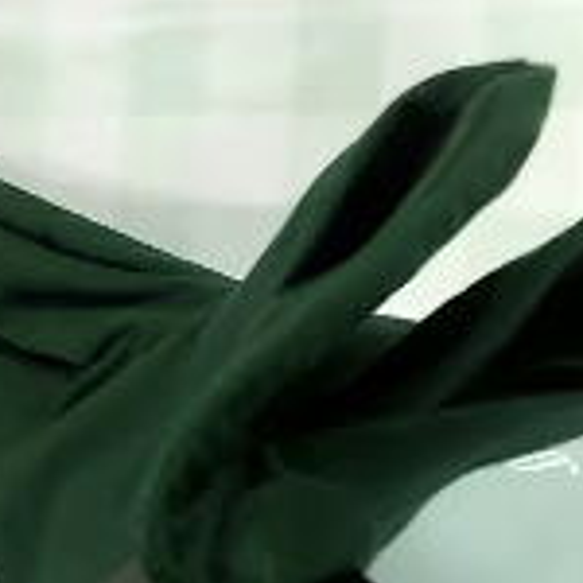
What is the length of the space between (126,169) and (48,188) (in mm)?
41

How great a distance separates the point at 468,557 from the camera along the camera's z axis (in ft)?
1.181

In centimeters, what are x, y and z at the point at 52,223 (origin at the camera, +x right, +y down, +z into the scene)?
(-11.1, -3.2, 41.1)

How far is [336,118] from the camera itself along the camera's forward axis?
0.384m

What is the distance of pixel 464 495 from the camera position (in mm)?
362

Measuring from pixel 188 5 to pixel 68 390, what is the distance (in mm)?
179

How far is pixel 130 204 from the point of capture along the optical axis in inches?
16.05

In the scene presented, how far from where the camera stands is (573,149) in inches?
14.10

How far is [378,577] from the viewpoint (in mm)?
370

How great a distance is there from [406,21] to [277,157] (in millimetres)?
75

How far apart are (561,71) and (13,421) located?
0.891ft

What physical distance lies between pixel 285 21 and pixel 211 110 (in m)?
0.049

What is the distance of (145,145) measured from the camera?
1.334 feet

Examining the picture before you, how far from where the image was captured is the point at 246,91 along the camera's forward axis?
0.395 meters

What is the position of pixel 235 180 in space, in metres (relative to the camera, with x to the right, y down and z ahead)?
(-0.025, -0.049, 0.395)

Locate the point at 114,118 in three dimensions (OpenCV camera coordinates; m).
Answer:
(-0.081, -0.079, 0.411)

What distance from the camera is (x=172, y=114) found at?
40.4 cm

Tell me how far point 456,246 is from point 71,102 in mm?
190
